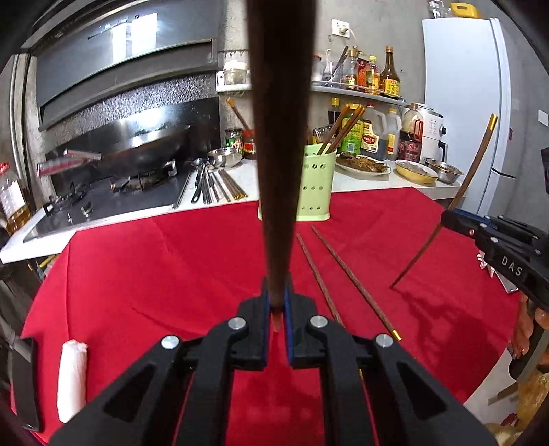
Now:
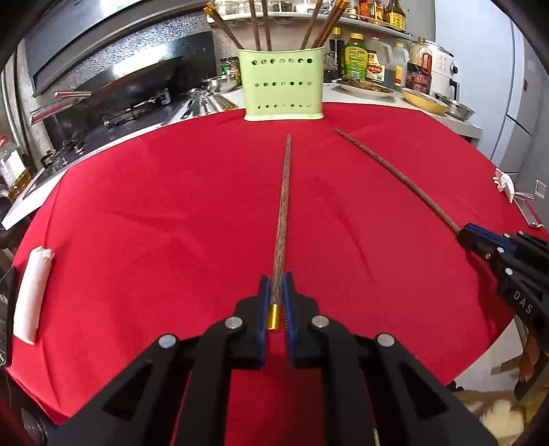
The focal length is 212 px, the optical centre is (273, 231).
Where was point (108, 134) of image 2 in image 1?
[114, 198]
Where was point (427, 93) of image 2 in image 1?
[418, 160]
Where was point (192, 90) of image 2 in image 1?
[197, 161]
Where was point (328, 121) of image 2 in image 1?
[334, 222]
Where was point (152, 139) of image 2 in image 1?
[165, 224]
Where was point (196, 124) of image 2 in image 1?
[209, 215]
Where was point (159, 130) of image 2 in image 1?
[172, 215]
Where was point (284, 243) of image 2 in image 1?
hidden
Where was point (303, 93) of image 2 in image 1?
[314, 197]
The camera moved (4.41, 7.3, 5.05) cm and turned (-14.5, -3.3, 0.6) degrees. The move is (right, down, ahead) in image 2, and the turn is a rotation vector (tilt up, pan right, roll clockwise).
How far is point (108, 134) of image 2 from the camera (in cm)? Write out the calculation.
Match in image 1: (114, 198)
Lens distortion: too large to triangulate
Depth by eye: about 43.5 cm
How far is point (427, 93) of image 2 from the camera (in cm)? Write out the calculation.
Match in image 1: (418, 160)
Lens distortion: too large to triangulate
Depth by eye: about 54.5 cm
